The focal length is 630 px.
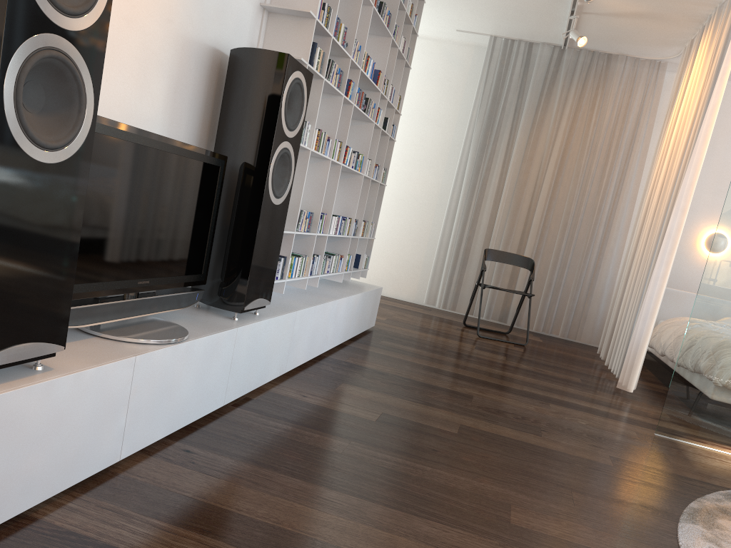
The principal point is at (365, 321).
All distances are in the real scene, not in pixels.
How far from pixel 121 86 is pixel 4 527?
1.29 meters

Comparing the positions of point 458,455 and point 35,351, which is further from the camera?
point 458,455

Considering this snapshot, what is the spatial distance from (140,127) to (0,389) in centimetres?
110

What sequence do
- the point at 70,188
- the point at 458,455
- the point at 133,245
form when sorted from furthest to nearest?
the point at 458,455 > the point at 133,245 > the point at 70,188

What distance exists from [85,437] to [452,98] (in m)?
5.96

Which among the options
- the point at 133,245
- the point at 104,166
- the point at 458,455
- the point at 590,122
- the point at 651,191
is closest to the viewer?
the point at 104,166

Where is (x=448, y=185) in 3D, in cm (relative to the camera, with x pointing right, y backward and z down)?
(89, -677, -146)

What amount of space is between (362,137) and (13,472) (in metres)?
3.09

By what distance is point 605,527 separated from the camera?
81.4 inches

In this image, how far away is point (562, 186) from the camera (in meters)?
6.22

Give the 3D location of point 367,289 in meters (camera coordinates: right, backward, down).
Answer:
(0.01, -4.44, -0.23)

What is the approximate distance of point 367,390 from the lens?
3090 mm

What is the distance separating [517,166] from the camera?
6.30 m

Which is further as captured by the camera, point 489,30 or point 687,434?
point 489,30

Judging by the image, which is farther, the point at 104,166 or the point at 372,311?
the point at 372,311

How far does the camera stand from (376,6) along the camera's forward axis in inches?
137

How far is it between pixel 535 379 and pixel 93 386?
10.6ft

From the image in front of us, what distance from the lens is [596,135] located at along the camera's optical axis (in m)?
6.11

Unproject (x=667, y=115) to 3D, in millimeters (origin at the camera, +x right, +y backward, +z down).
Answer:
(2582, -5404, -1760)

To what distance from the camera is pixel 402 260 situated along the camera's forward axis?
6.98 m

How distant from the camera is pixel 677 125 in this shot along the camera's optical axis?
4.75 metres

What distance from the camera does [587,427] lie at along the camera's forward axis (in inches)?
129

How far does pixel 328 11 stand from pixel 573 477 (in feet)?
7.41
